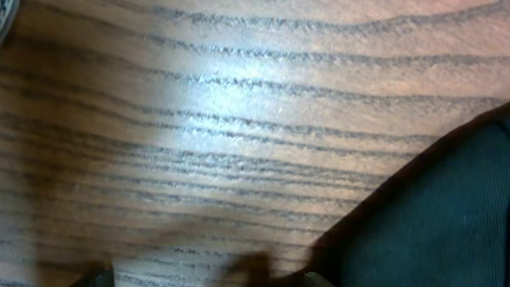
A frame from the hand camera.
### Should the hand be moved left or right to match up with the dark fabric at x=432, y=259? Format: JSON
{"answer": "right"}

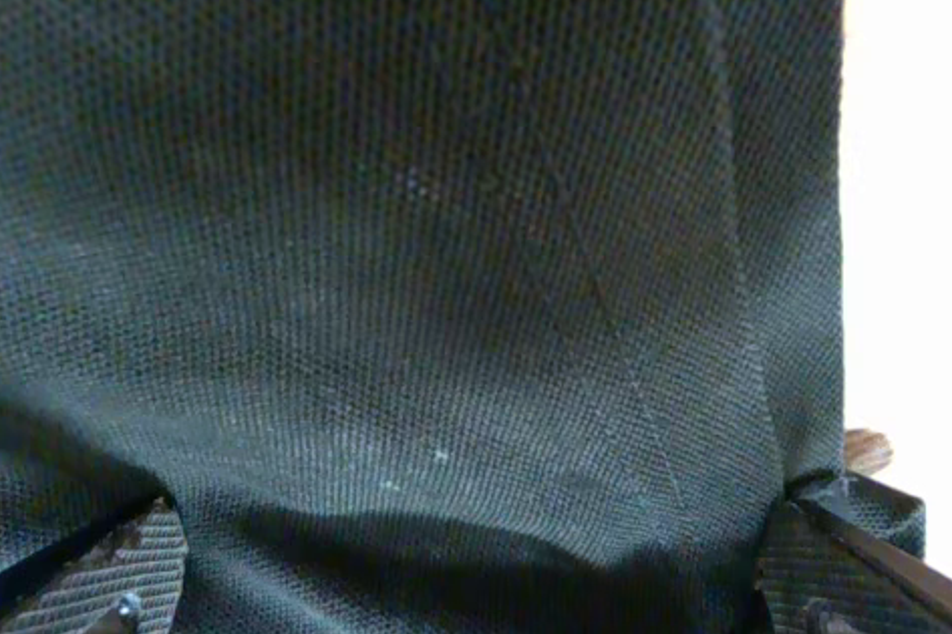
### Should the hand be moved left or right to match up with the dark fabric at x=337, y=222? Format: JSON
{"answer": "left"}

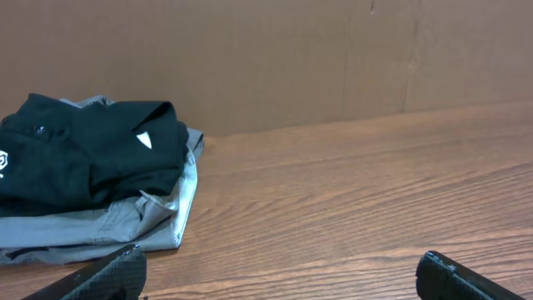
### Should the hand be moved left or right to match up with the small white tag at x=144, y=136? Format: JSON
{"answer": "left"}

